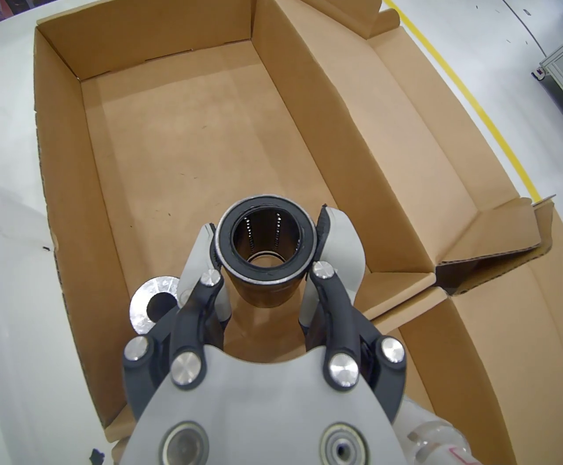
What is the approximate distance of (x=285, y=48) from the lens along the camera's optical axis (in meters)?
0.199

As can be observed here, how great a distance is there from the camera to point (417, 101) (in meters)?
0.285

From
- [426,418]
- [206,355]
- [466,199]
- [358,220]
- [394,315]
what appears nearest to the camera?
[206,355]

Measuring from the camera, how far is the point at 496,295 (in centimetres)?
15.6

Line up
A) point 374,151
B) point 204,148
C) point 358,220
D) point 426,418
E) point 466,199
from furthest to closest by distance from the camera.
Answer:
point 466,199, point 204,148, point 358,220, point 374,151, point 426,418

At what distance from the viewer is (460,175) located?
0.866 feet

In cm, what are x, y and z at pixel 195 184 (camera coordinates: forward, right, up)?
(19.9, -7.3, 3.9)

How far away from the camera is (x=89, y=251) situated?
0.467 ft

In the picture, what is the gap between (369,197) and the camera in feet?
0.552

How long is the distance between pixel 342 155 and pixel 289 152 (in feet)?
0.194

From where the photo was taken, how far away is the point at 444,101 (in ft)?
0.920

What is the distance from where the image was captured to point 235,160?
0.685ft

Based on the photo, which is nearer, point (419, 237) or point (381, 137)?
point (419, 237)

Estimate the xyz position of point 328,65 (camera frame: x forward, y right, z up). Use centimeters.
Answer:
(17.5, 4.9, 13.9)

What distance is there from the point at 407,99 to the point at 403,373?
355mm

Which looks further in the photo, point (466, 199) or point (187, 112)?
point (466, 199)

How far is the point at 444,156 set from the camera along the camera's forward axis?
26.6 centimetres

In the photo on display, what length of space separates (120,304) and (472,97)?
1978mm

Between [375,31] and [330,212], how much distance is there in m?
0.368

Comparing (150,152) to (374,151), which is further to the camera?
(150,152)

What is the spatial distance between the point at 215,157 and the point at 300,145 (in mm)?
89

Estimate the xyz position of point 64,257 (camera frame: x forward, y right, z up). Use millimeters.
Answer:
(119, -121, -18)

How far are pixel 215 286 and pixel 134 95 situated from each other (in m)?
0.242
